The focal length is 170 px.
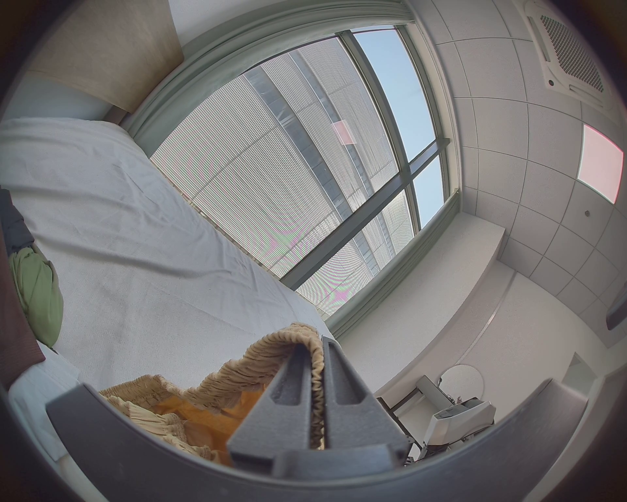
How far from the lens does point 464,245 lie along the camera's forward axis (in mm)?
1815

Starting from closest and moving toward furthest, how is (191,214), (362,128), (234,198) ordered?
(191,214) < (234,198) < (362,128)

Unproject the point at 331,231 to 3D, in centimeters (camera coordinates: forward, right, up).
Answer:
(151.5, 16.4, 17.9)

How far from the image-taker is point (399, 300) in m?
1.905

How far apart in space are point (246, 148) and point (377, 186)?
121.9 centimetres

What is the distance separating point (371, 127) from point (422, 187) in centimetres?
105.5

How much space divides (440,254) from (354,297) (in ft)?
4.456

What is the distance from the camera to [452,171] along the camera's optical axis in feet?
5.924

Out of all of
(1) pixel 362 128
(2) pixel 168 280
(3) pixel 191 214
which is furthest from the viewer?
(1) pixel 362 128

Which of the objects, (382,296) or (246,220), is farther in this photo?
(382,296)

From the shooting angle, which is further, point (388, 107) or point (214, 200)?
point (388, 107)

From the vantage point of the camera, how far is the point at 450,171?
1837 mm

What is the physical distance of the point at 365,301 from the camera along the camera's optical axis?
71.73 inches

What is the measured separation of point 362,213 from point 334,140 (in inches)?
26.46

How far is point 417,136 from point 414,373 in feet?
9.858

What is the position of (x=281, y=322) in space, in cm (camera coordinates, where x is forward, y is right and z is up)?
(73.6, -14.6, -32.6)

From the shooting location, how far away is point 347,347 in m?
1.834

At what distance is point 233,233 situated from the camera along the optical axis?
3.632ft

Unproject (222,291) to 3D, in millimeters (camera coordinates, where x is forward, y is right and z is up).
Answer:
(521, -306, -134)

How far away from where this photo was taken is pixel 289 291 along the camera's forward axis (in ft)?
4.271

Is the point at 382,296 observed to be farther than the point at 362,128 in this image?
Yes

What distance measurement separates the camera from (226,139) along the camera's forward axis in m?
0.836

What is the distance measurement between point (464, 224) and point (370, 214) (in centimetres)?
179.6
